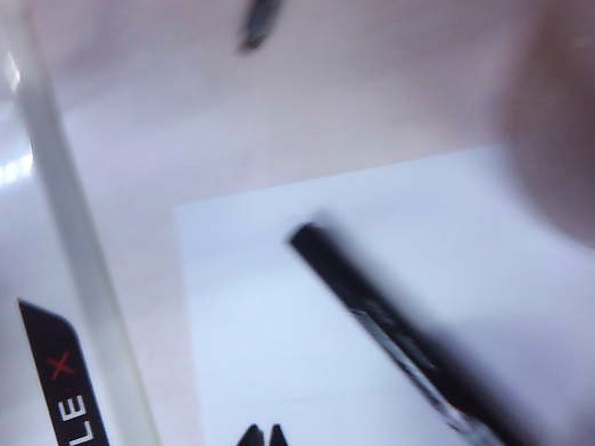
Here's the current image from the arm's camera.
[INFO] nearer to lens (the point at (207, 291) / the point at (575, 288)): the point at (575, 288)
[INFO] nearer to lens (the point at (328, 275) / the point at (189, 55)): the point at (328, 275)
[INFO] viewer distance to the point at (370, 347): 23.0 cm
